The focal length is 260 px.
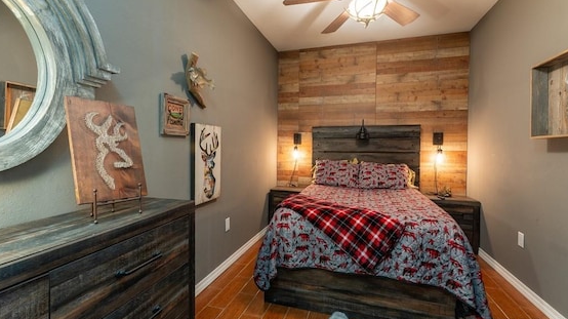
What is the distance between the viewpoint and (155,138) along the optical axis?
174cm

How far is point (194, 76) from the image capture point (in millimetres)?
1985

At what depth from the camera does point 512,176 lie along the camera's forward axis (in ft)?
8.02

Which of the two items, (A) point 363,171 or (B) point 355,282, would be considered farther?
(A) point 363,171

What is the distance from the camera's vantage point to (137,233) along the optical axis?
107cm

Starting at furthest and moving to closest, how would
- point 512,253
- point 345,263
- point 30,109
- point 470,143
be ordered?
1. point 470,143
2. point 512,253
3. point 345,263
4. point 30,109

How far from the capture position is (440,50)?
348cm

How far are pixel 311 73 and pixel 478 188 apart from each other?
270cm

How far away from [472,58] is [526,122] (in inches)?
60.4

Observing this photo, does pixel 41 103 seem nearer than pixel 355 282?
Yes

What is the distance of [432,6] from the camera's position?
2790mm

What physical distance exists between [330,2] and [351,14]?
74 cm

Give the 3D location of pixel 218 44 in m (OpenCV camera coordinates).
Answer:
(-0.63, -1.11, 2.43)

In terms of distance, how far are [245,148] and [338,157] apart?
152cm

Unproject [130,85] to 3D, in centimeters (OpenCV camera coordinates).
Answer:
(-92, -45, 153)

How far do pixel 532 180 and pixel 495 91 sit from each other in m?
1.07

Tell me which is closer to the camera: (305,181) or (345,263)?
(345,263)

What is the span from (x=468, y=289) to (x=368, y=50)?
3.19 metres

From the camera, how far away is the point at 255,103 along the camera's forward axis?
337 cm

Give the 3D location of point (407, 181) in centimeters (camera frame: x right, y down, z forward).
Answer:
(157, 27, 331)

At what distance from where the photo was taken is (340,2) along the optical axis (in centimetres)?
270

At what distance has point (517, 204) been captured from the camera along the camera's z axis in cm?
237

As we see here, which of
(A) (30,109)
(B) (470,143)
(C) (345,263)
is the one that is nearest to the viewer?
(A) (30,109)
